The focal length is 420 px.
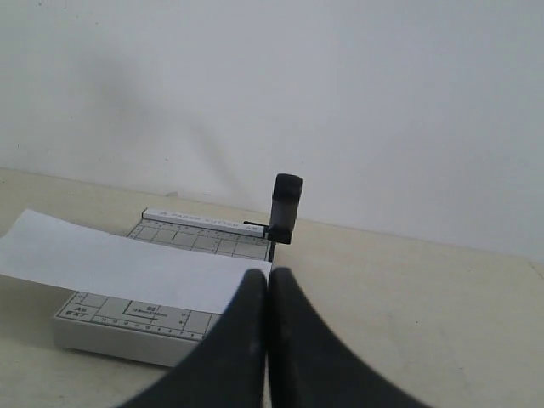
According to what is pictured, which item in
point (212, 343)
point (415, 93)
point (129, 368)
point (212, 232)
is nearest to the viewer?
point (212, 343)

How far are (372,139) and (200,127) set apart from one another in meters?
0.27

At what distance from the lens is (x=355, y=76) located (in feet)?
1.97

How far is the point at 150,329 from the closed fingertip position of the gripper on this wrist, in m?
0.29

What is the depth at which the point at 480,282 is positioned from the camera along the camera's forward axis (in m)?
0.59

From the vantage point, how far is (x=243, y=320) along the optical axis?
3.41 inches

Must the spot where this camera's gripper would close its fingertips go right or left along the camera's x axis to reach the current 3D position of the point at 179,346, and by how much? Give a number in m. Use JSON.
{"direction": "left", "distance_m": 0.079}

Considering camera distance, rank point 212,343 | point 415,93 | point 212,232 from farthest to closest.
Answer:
point 415,93 → point 212,232 → point 212,343

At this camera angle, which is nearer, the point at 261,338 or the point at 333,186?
the point at 261,338

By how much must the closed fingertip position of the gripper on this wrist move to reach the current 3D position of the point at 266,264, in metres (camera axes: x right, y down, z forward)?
(-0.004, 0.061, 0.370)

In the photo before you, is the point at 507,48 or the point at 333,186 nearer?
the point at 507,48

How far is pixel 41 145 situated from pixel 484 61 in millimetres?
693

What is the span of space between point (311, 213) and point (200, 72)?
0.934 feet

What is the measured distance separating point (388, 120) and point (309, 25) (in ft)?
0.58

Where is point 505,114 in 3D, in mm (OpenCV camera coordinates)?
(330, -100, 595)

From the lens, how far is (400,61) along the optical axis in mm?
584

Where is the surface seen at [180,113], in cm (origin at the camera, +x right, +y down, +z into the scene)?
(-14.0, -11.2, 65.4)

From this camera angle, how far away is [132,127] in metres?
0.67

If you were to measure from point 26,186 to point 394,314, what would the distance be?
589mm

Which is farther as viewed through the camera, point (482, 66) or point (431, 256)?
point (431, 256)

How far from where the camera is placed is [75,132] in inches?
27.17

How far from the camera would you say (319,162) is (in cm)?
65.8

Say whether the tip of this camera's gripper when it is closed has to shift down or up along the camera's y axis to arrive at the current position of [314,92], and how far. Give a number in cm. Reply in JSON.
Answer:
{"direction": "up", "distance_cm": 16.9}

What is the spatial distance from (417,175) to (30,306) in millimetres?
536

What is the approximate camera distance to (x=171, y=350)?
0.37 metres

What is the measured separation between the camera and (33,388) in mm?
345

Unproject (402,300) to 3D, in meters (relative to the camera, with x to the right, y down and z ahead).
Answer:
(0.165, 0.144, 0.526)
